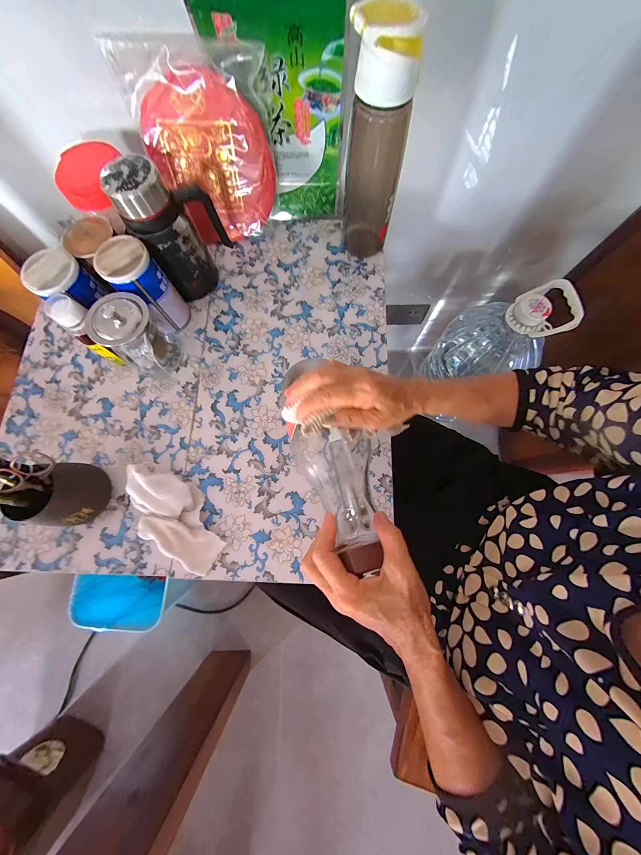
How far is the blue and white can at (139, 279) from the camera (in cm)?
40.8
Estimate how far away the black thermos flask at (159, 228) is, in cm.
40.6
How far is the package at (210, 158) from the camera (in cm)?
41.4
